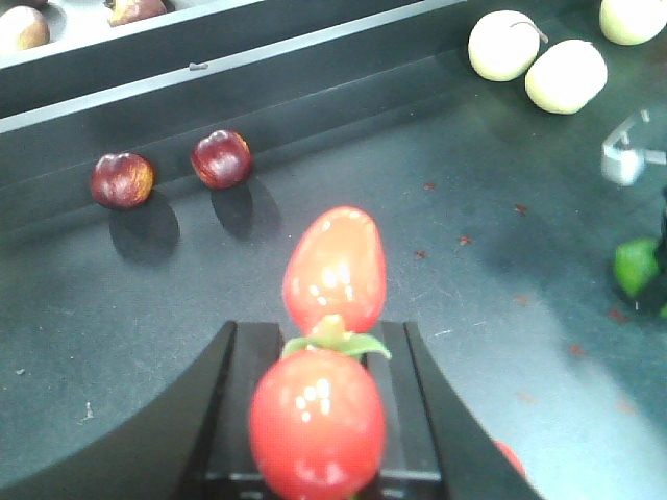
> How far apart, point to point, are the red fruit near column 316, row 416 and the surface at column 546, row 305? Round it. Tell me briefly.
~17 inches
> How far apart, point to point, are the surface at column 484, row 113 and the surface at column 454, row 320? Round it. Tell me briefly.
~11 inches
> How far apart, point to point, are the surface at column 338, row 152 and the surface at column 653, row 22? Round it. Tell me briefly.
~17 inches
> How far apart, point to point, are the surface at column 311, row 81 and the surface at column 632, row 74? Round it. Tell me briefly.
~16 inches
> How much farther from the viewer is the surface at column 653, row 22 than the red fruit near column 316, row 416? Round it. Answer in a sentence.
It's 22 inches deeper.
> The surface at column 454, row 320 — depth? Round it. Tell me briefly.
Looks like 18 inches.
> What's the distance from my viewpoint to the surface at column 484, row 113? Round it. Answer in a sentence.
It's roughly 25 inches from the lens.
> the depth at the surface at column 338, row 152? Round it. Answer in a sentence.
The surface at column 338, row 152 sits about 24 inches away.
